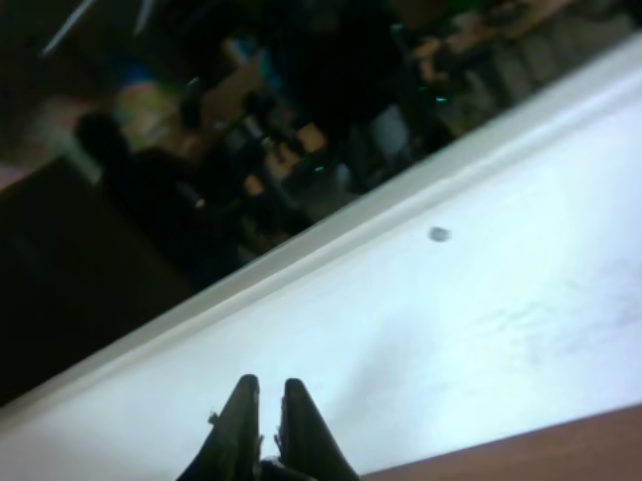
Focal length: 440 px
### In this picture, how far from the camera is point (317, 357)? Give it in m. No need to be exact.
0.58m

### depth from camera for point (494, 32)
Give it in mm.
1827mm

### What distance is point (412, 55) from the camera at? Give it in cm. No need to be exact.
179cm

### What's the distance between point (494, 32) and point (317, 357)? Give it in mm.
1742mm

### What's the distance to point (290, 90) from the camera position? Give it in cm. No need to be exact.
189cm

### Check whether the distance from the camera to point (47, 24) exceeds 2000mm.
Yes

